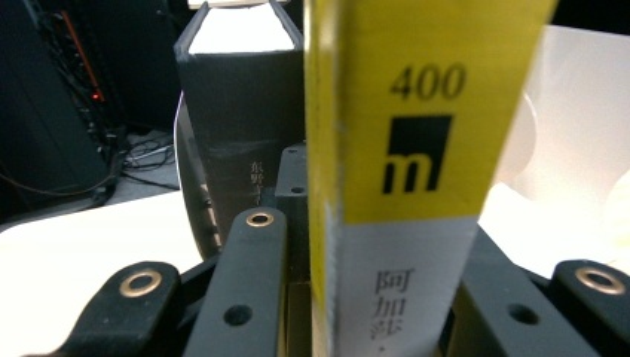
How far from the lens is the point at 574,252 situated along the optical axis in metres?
0.288

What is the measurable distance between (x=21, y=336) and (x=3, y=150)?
1.267m

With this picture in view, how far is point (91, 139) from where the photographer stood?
133.0 centimetres

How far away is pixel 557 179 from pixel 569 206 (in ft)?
0.090

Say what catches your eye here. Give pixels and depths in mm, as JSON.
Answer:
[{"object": "dark book", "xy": [236, 112], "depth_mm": 99}]

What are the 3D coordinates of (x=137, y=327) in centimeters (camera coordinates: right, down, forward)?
(-2.8, 2.3, 5.0)

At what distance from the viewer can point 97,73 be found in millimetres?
1599

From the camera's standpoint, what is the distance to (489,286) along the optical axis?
0.058m

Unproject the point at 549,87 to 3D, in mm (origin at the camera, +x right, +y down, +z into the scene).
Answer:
(217, -85, 296)

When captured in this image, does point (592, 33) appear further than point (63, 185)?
No

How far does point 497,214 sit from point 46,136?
4.907 feet

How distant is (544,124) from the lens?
309mm

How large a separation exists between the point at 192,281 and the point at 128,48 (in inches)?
68.90

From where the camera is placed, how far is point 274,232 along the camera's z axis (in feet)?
0.237

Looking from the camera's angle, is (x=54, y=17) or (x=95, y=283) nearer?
(x=95, y=283)

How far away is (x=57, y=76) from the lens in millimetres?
1174

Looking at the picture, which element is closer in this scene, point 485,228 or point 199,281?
point 199,281

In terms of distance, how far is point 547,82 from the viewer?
0.974ft
